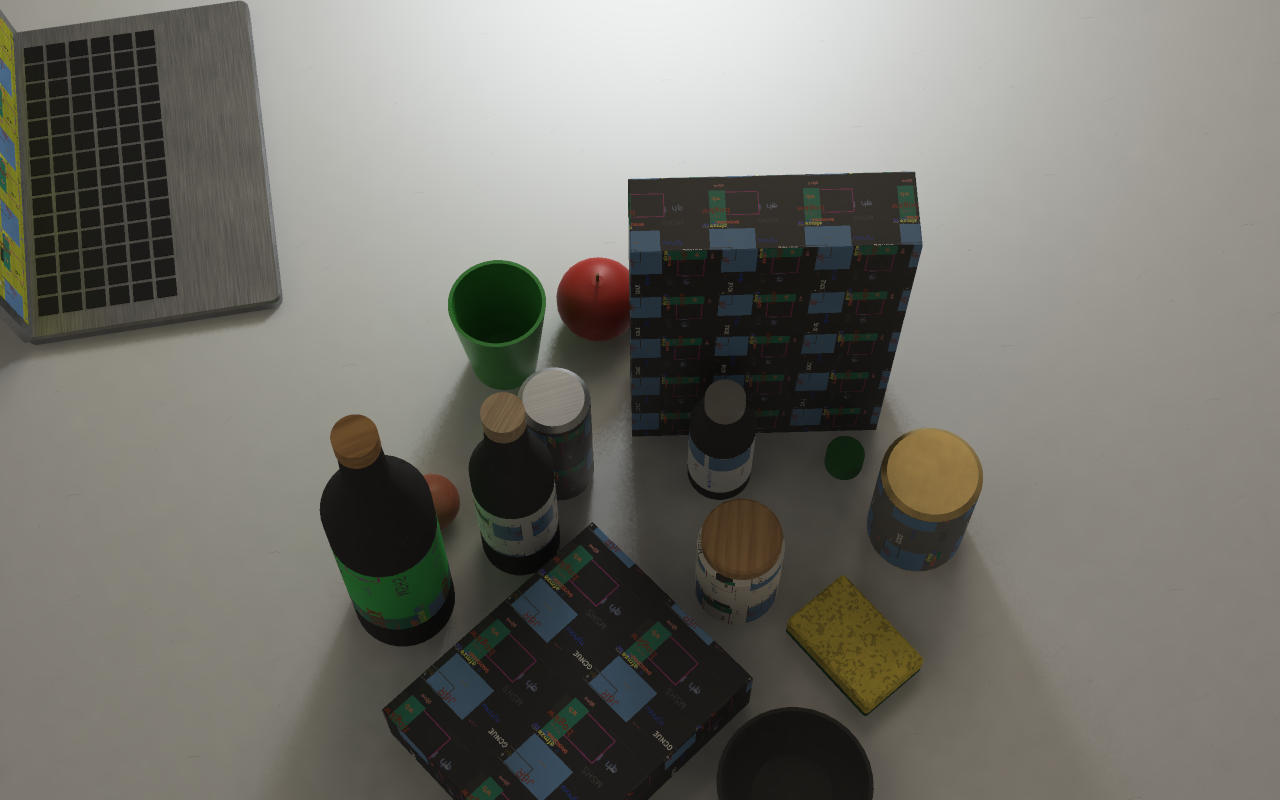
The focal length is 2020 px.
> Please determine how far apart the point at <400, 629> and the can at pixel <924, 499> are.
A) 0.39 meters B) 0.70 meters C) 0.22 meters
A)
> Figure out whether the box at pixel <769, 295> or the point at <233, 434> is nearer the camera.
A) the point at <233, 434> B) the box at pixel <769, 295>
B)
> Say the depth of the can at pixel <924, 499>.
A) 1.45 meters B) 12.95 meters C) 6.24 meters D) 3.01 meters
A)
